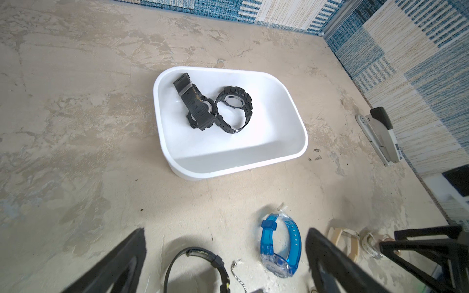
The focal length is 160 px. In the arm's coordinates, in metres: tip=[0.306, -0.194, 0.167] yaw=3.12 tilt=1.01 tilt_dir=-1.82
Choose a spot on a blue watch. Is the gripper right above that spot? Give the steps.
Blue watch: pixel (282, 266)
Where the gripper would land: (187, 236)
Error right in the picture ≈ 0.121 m
Error up in the picture ≈ -0.032 m
Picture right, in the arm's axes = (cos(yaw), sin(yaw)) = (cos(3.12), sin(3.12)) = (-1.000, 0.022)
Picture up, in the arm's axes = (-sin(yaw), cos(yaw)) = (-0.022, -1.000)
Move = error right * picture right + error up * picture up = 0.121 * (-1.000, 0.022) + (-0.032) * (-0.022, -1.000) = (-0.120, 0.035) m
Goal = tip + move = (0.306, -0.194) + (-0.120, 0.035) = (0.186, -0.159) m
Length of the move = sqrt((-0.120)^2 + 0.035^2) = 0.125 m
Lined up (within 0.02 m)? 0.125 >= 0.02, so no
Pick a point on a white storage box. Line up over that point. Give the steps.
White storage box: pixel (210, 153)
Where the gripper would land: (187, 236)
Error right in the picture ≈ 0.024 m
Error up in the picture ≈ 0.116 m
Picture right, in the arm's axes = (cos(yaw), sin(yaw)) = (cos(3.12), sin(3.12)) = (-1.000, 0.022)
Picture up, in the arm's axes = (-sin(yaw), cos(yaw)) = (-0.022, -1.000)
Move = error right * picture right + error up * picture up = 0.024 * (-1.000, 0.022) + 0.116 * (-0.022, -1.000) = (-0.027, -0.115) m
Goal = tip + move = (0.306, -0.194) + (-0.027, -0.115) = (0.279, -0.309) m
Length of the move = sqrt((-0.027)^2 + (-0.115)^2) = 0.118 m
Already lined up (within 0.02 m)? 0.118 >= 0.02, so no
